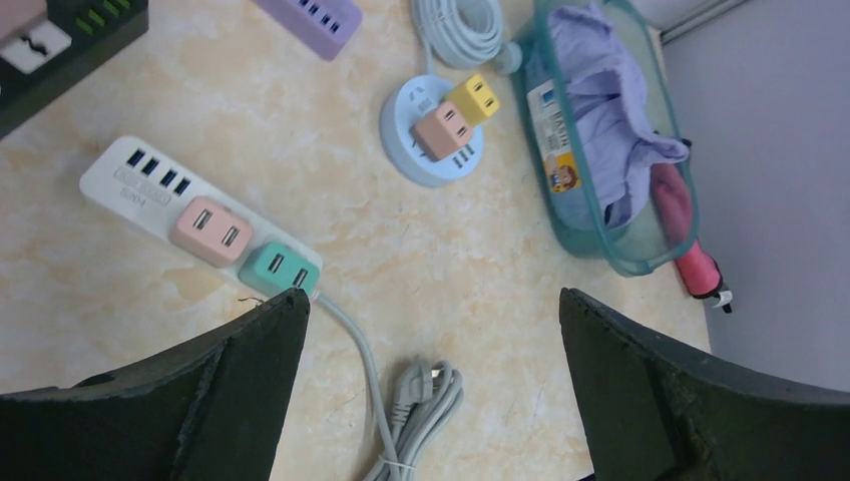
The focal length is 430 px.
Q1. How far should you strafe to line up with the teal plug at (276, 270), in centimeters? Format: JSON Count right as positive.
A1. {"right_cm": -9.9}

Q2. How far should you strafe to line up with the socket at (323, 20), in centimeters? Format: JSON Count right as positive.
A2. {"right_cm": -9.5}

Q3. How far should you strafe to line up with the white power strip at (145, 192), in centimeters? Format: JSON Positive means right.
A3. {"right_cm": -18.5}

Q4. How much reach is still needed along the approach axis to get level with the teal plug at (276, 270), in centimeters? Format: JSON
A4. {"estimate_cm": 8.0}

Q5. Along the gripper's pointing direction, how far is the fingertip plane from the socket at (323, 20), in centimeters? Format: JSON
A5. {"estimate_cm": 30.6}

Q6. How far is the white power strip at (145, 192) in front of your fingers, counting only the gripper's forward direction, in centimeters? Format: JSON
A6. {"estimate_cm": 12.0}

